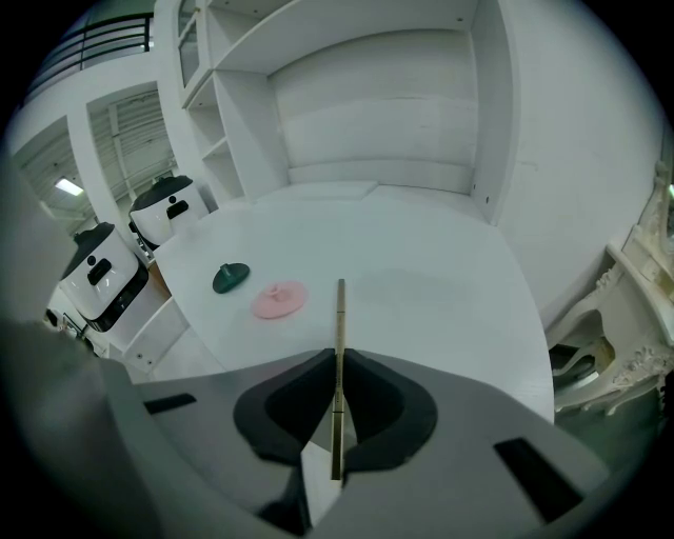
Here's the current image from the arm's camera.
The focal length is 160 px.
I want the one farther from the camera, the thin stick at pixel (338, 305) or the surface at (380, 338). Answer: The thin stick at pixel (338, 305)
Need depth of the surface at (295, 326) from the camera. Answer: 13.3 centimeters
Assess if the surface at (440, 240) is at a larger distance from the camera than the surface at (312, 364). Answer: Yes
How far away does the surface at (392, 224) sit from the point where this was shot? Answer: 25.7 centimeters
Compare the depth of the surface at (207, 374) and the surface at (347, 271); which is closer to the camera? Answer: The surface at (207, 374)
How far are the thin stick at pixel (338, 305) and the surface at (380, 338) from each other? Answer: 4.8 centimeters
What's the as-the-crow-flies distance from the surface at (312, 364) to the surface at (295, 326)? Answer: 5.4 centimeters
